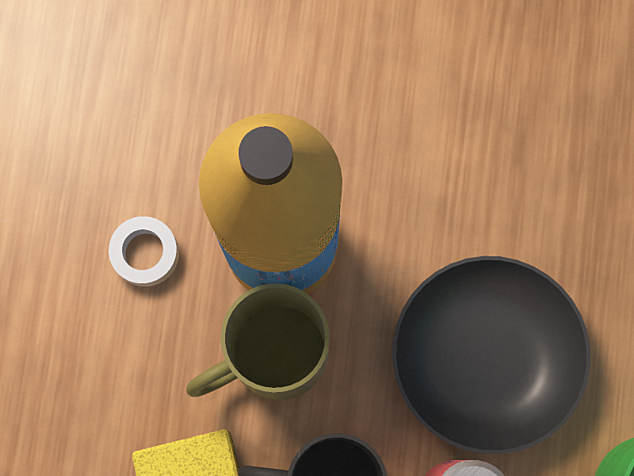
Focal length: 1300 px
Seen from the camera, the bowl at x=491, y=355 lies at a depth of 40 in.
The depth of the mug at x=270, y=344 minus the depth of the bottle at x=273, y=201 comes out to 10 in.
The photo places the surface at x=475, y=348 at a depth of 40 in.
